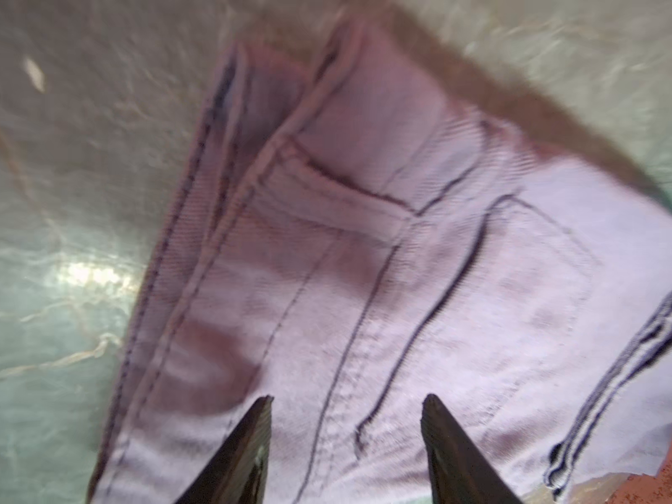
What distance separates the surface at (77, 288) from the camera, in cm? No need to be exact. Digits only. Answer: 9
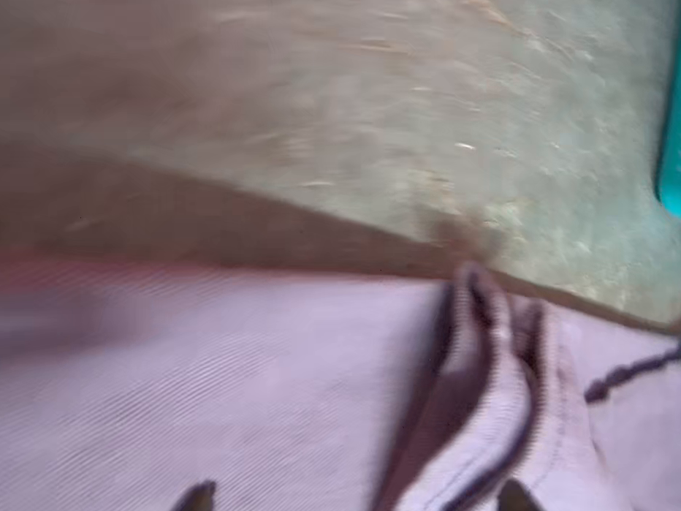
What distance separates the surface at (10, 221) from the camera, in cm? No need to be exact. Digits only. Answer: 12
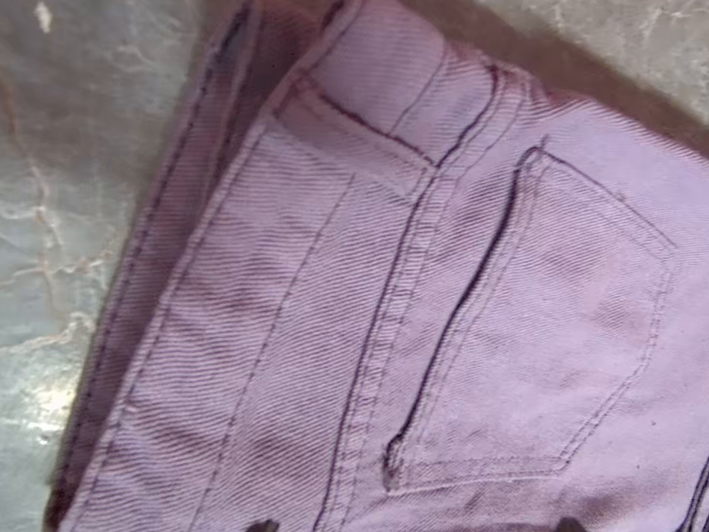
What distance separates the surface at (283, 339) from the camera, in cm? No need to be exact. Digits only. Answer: 16
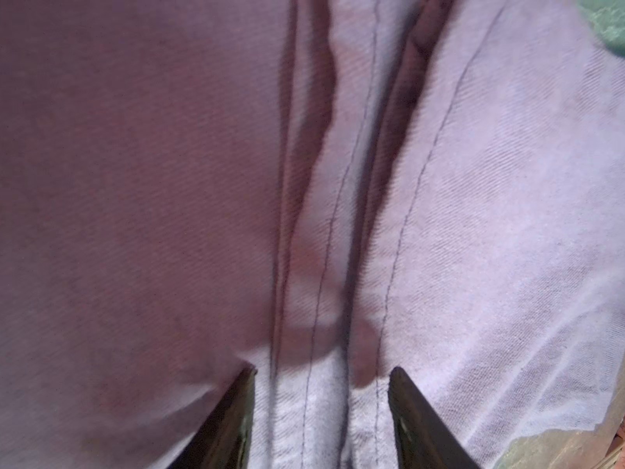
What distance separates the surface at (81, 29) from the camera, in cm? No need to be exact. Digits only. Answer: 6
